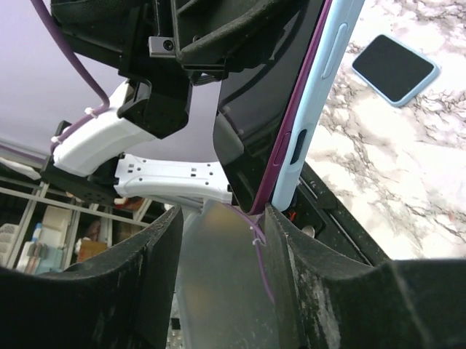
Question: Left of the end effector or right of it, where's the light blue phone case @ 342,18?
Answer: right

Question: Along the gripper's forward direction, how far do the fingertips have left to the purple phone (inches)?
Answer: 1

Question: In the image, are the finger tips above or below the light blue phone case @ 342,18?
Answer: Below.

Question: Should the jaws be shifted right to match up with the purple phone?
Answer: Yes.

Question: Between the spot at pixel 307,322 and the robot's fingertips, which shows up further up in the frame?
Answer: The robot's fingertips.

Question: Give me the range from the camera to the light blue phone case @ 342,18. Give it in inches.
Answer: 3

